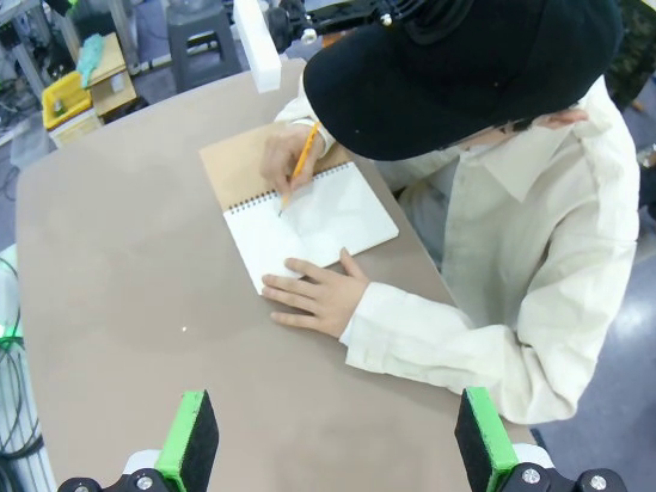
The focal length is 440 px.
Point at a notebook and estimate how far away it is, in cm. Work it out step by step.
Position in the image: (332, 214)
Edges: (226, 223), (359, 169)
Size in the image = √((359 - 226)² + (223 - 169)²) = 144 px
Physical size ≈ 21.1 cm
Distance from the camera = focal length × physical size / size in the image = 440 × 21.1 / 144 = 64.5 cm
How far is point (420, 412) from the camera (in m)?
0.510
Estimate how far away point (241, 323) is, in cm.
53.1
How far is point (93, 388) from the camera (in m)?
0.476
